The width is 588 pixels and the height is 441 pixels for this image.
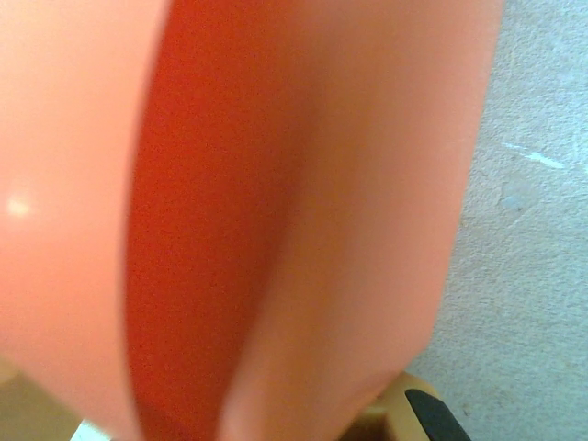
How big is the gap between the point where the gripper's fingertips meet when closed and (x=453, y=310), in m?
0.04

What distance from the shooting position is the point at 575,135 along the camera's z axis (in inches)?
2.86

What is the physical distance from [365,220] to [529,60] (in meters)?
0.05

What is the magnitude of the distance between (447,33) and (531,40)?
0.69 inches

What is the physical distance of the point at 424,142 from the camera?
0.09 m

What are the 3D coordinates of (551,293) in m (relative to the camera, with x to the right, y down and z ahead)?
(0.053, 0.015, 0.073)

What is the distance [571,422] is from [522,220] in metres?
0.04

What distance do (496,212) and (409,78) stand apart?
0.04 m

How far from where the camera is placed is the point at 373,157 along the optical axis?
91 mm

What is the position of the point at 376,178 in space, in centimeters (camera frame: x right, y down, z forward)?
(2.1, -1.0, 9.0)

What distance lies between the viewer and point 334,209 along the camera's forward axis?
0.309 feet

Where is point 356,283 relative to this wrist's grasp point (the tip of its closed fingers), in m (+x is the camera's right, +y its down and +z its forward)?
(0.016, -0.018, -0.004)

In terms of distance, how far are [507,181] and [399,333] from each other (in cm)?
4.2

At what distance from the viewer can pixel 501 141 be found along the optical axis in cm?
7.9

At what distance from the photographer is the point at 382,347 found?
3.42 inches

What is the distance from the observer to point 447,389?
80mm

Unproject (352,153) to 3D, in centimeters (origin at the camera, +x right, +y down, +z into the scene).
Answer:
(1.6, -1.7, 9.3)

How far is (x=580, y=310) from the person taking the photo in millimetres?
70

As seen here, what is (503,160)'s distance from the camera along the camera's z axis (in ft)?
0.26
